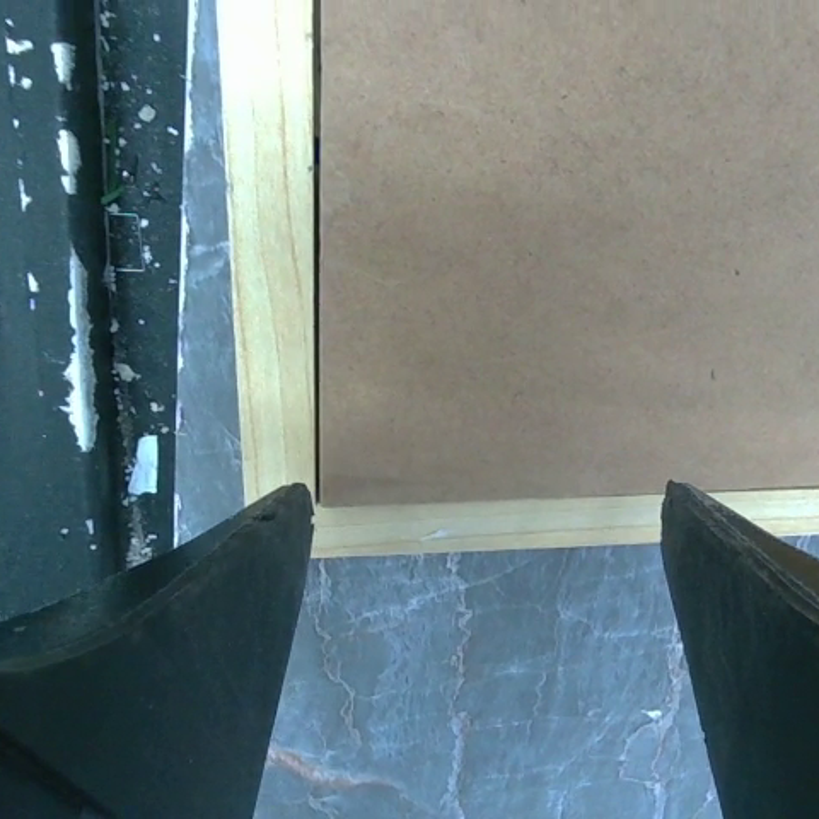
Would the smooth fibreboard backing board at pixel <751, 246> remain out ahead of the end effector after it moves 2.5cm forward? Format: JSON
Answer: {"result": true}
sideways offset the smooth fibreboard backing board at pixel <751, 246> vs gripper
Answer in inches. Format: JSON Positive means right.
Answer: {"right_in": 2.4}
